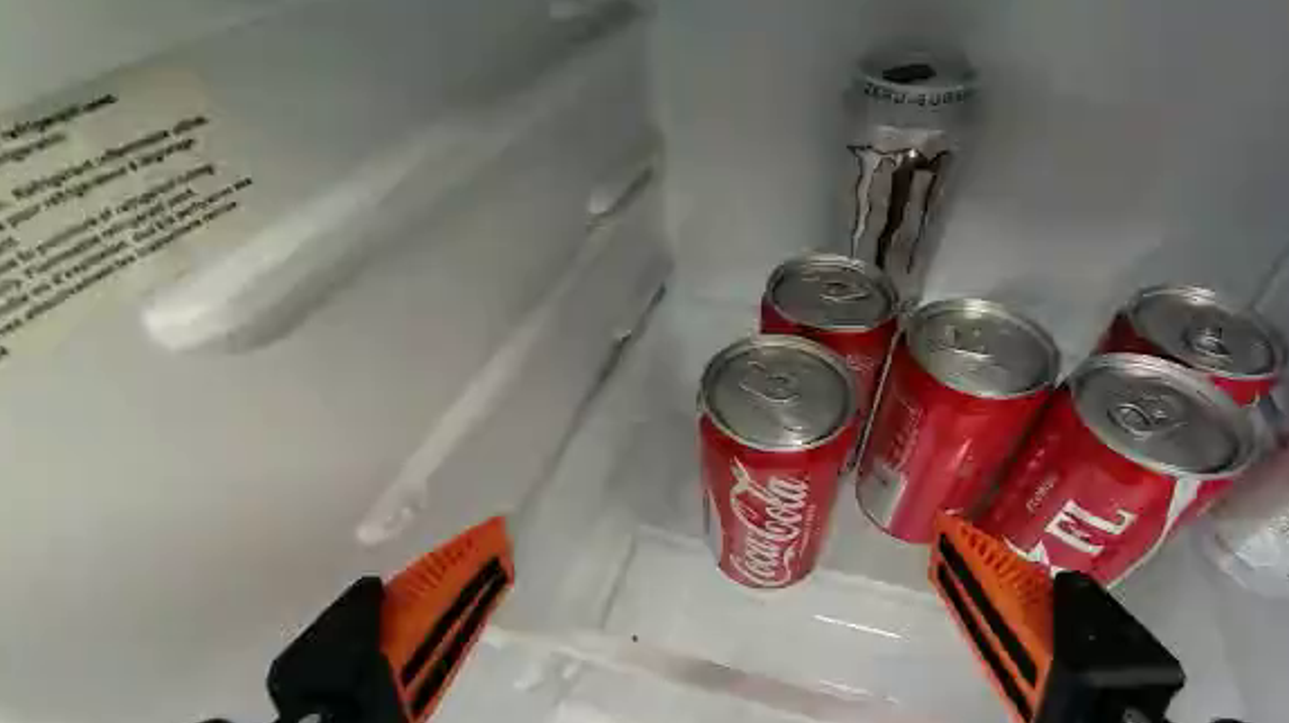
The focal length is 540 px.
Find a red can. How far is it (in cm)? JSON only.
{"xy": [773, 495], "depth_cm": 18.2}
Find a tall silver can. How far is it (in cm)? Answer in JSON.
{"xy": [897, 178], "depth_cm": 25.5}
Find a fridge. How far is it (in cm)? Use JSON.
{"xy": [515, 277], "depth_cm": 22.6}
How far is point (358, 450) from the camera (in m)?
0.166
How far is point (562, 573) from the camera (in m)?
0.332
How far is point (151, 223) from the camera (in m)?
0.105
